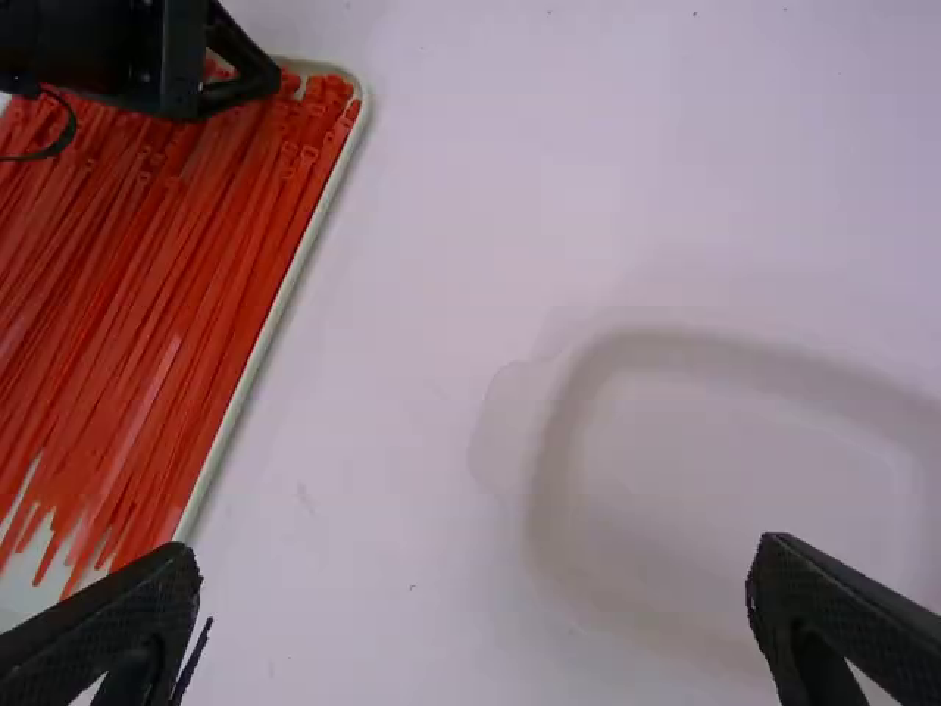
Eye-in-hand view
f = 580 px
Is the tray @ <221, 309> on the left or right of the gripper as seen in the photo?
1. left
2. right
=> 1
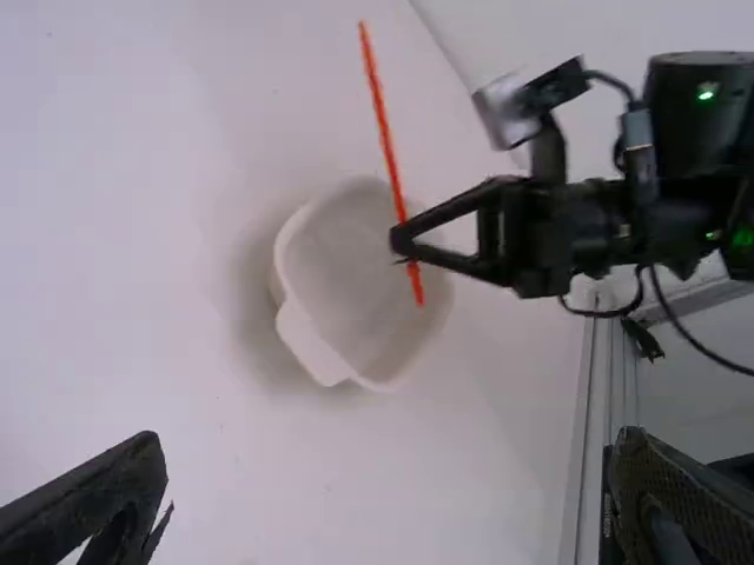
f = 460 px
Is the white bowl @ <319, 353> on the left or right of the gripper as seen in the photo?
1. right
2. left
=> 2
